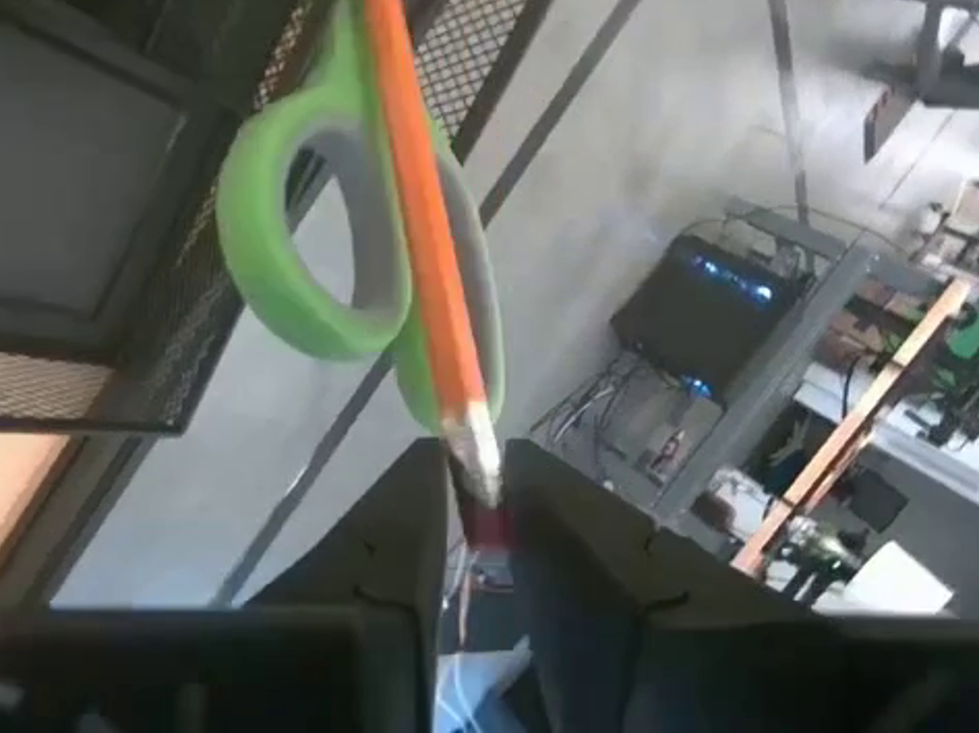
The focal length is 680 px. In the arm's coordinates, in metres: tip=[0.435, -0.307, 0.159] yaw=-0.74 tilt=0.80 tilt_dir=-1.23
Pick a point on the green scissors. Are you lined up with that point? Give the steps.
Green scissors: at (325, 121)
Going straight down, the gripper lands at: (66, 160)
Offset right in the picture ≈ 0.012 m
Offset up in the picture ≈ 0.042 m
Picture right, in the arm's axes = (cos(yaw), sin(yaw)) = (cos(-0.74), sin(-0.74)) = (0.738, -0.674)
Picture up, in the arm's axes = (-sin(yaw), cos(yaw)) = (0.674, 0.738)
Move = offset right × picture right + offset up × picture up = 0.012 × (0.738, -0.674) + 0.042 × (0.674, 0.738) = (0.037, 0.023) m
New position = tip + move = (0.435, -0.307) + (0.037, 0.023) = (0.472, -0.284) m
Distance to move = √(0.037² + 0.023²) = 0.044 m
Lined up (within 0.02 m)? 0.044 ≥ 0.02, so no
